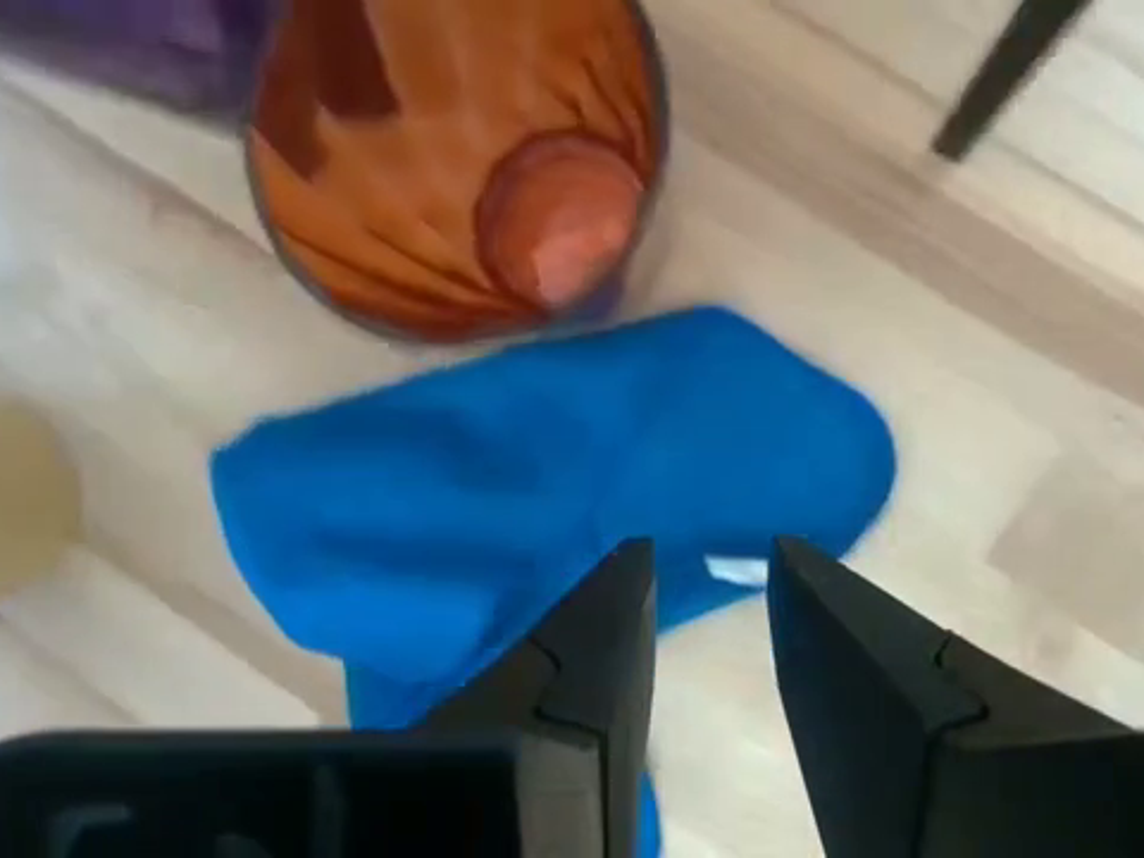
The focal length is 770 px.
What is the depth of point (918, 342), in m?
0.253
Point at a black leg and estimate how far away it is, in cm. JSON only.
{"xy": [980, 94], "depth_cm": 19.7}
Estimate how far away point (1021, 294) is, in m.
0.248
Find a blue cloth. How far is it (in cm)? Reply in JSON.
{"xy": [425, 501], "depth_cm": 24.9}
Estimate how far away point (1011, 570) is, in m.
0.254
